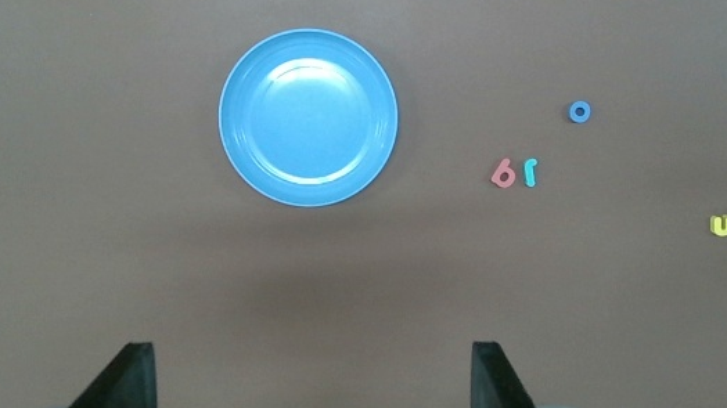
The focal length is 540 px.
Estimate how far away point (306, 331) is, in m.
0.647
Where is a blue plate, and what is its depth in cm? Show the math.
Location: (309, 103)
Edge pixels: (219, 117), (396, 117)
Apparent size = 396 − 219 = 177 px
True size ≈ 19.6 cm
Depth = focal length × true size ÷ apparent size = 540 × 19.6 ÷ 177 = 59.8 cm
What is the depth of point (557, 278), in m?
0.647
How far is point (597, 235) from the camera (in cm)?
64.2
